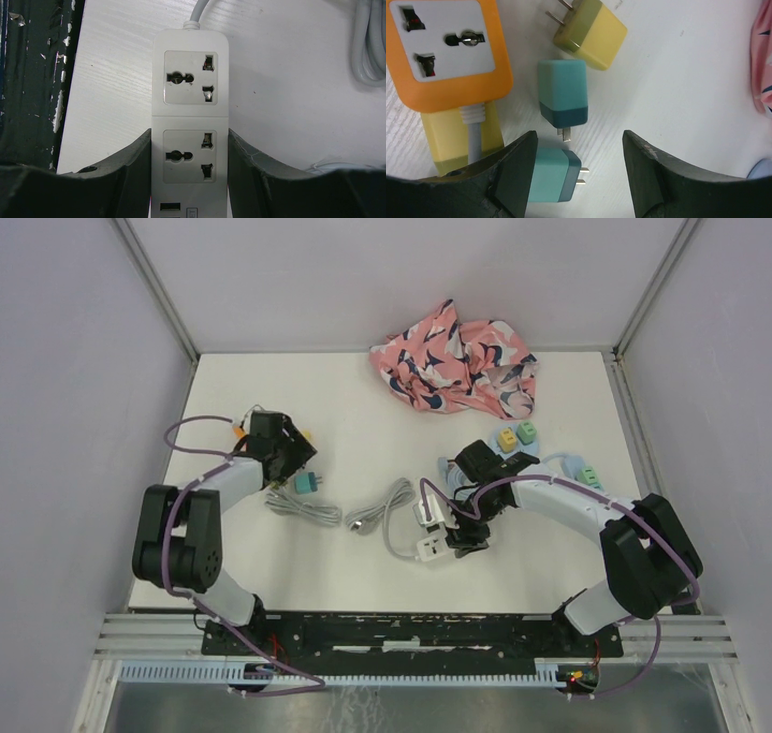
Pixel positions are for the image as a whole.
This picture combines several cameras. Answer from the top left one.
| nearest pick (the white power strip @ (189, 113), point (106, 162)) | Point (106, 162). |
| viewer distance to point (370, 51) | 16.6 cm. |
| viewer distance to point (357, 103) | 18.0 cm. |
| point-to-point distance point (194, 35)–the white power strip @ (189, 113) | 4.9 cm. |
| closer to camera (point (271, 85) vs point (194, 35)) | Point (194, 35). |
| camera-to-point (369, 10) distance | 16.2 cm. |
